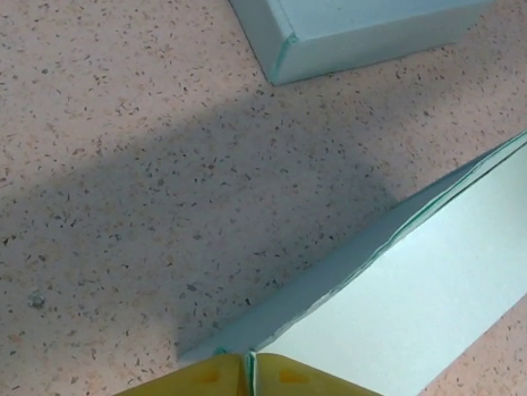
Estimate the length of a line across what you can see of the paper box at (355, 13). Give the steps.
Physical size ≈ 15.8 cm
Endpoints: (236, 13), (481, 13)
Size in pixels = 481 - 236 = 245 px
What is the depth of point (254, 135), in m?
0.256
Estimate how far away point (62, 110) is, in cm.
23.6
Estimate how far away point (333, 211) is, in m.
0.251
